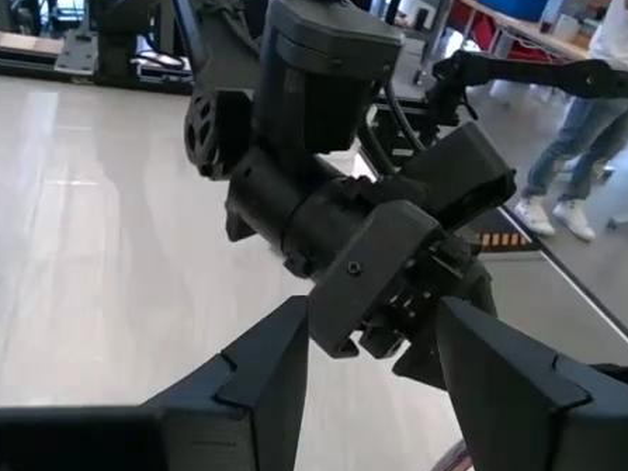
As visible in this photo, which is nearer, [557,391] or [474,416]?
[557,391]

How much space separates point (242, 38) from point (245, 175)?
129mm

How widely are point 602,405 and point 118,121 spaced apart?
641mm

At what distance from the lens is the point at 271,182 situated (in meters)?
0.237

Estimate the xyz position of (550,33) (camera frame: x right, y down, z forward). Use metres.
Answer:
(1.546, -1.325, 2.905)

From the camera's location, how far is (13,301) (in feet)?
1.160

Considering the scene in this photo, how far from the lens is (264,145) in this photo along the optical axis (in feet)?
0.782

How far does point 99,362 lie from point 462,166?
0.931 feet

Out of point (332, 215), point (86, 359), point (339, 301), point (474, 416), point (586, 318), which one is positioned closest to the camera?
point (474, 416)

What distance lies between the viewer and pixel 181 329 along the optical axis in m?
0.375

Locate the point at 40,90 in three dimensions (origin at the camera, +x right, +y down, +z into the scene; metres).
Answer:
(-0.360, -0.190, 0.609)

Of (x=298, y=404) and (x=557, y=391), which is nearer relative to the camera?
(x=557, y=391)

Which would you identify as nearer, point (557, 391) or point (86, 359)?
point (557, 391)

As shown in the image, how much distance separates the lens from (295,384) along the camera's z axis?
8.6 centimetres

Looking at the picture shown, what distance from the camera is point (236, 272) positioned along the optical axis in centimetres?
44.5

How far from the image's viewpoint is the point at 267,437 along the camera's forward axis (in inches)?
2.60

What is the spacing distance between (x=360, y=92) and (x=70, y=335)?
0.283 m

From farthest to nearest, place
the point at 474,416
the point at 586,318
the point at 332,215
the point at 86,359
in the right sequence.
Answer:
the point at 586,318
the point at 86,359
the point at 332,215
the point at 474,416

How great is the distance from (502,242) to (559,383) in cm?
232.3

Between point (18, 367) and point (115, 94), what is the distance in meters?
0.457

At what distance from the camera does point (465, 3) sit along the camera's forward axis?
337.2cm

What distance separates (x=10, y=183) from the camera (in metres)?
0.455

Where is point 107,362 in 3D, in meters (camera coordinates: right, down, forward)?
(-0.150, 0.092, 0.335)
